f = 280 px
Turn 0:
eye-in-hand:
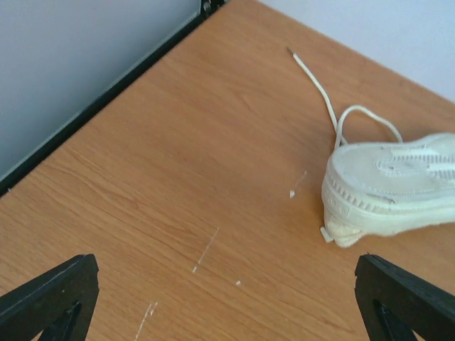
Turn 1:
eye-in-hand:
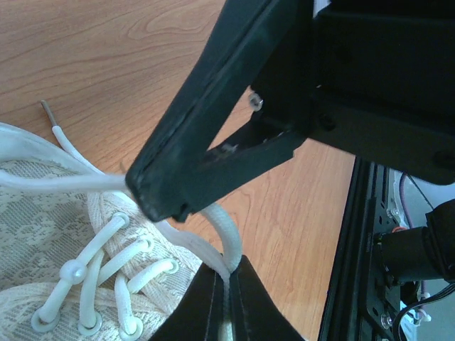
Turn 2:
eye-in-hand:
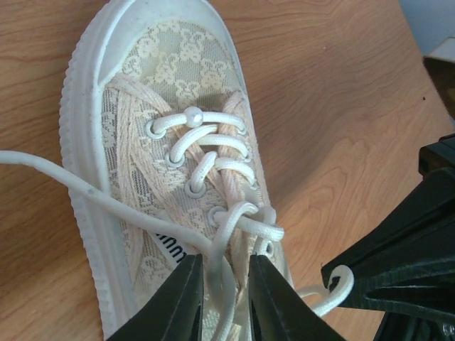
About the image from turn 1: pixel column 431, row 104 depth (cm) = 8.3
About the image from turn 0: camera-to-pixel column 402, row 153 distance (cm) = 26.0
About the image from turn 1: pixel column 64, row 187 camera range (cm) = 12.1
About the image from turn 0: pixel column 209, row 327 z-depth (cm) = 22.3
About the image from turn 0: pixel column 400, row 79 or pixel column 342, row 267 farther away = pixel column 400, row 79
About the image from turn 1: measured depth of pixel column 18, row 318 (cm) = 9.9
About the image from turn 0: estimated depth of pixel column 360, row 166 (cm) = 23.4
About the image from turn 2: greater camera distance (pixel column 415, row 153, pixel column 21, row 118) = pixel column 415, row 153
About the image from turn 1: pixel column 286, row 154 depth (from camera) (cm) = 10.0
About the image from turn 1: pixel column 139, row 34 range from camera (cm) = 26.2
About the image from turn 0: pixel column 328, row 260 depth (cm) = 26.6
